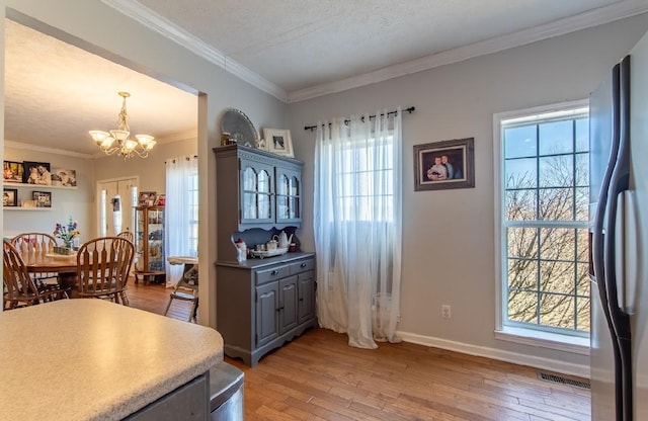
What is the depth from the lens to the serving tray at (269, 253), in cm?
296.0
